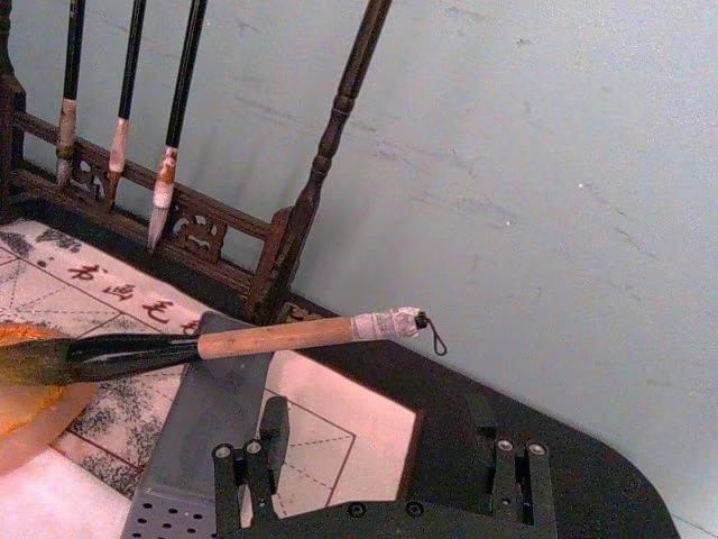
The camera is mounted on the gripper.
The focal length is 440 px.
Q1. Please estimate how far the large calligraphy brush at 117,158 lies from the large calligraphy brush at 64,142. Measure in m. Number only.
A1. 0.042

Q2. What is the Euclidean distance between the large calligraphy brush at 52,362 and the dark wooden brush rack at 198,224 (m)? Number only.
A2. 0.135

